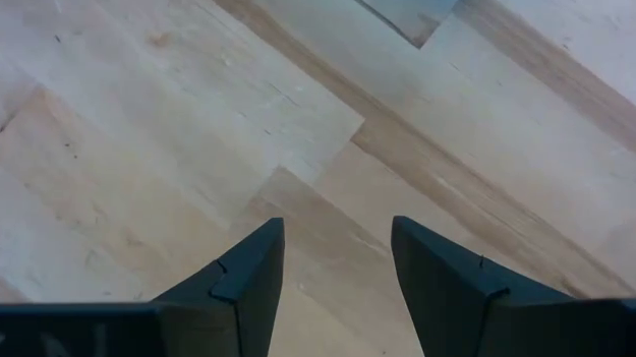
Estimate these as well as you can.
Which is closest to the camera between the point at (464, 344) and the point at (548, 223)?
the point at (464, 344)
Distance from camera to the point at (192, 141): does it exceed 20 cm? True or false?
false
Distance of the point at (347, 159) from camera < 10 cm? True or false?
false
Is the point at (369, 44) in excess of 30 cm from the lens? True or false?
false
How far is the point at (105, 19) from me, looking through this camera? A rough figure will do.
17 cm
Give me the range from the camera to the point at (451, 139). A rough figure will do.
16 cm
